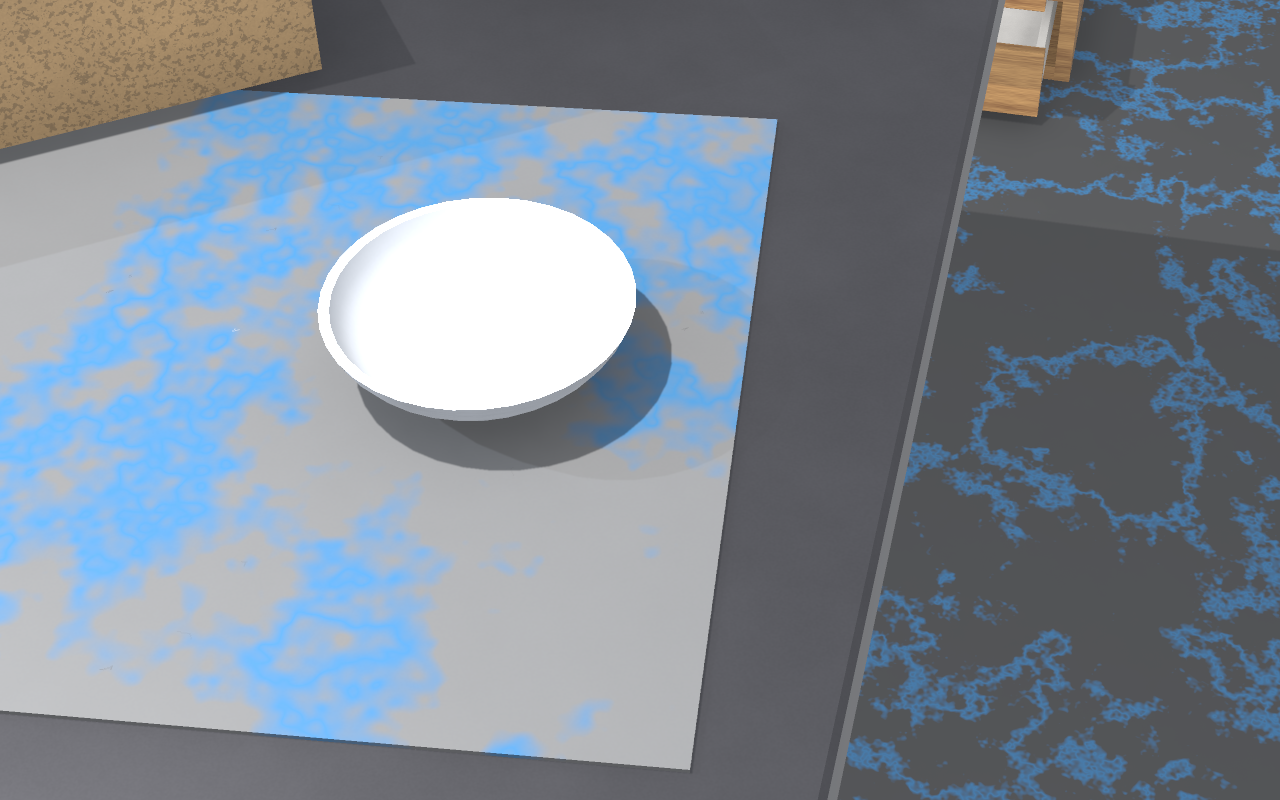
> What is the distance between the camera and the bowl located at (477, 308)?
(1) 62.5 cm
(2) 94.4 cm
1
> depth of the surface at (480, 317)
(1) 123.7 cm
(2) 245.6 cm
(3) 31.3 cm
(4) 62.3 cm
4
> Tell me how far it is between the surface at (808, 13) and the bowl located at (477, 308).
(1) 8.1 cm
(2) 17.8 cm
2
